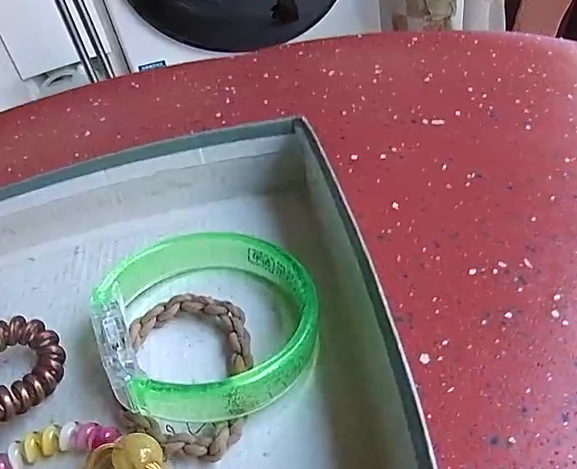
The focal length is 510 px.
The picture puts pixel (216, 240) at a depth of 7.3 inches.
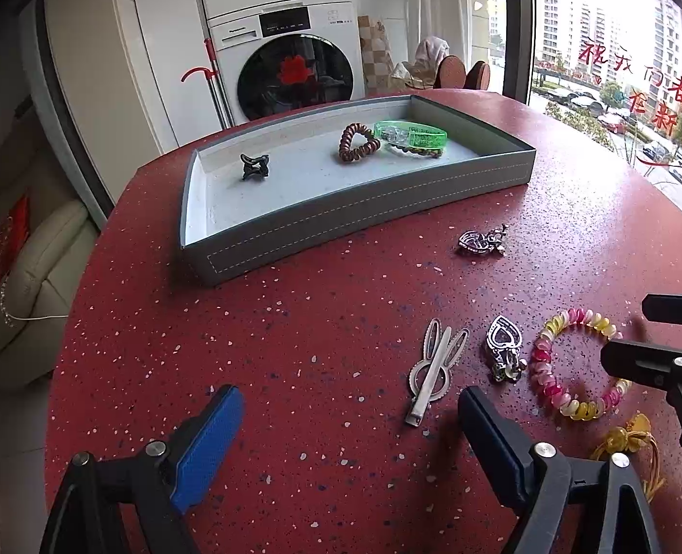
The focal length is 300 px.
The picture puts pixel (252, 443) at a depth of 4.5 inches.
